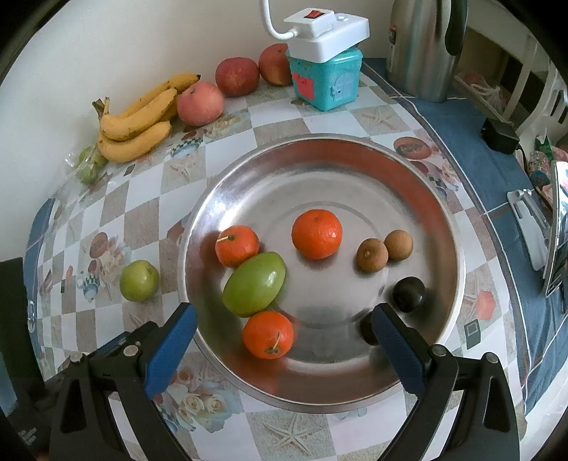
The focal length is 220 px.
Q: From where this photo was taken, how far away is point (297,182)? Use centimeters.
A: Maybe 20.7 cm.
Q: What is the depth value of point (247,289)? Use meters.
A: 0.148 m from the camera.
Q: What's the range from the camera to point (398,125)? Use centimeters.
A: It's about 22.1 cm away.
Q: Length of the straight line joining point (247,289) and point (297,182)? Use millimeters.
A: About 115 mm, straight-line.
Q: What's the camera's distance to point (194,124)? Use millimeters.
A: It's 262 mm away.
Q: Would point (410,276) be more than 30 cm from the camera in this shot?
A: No
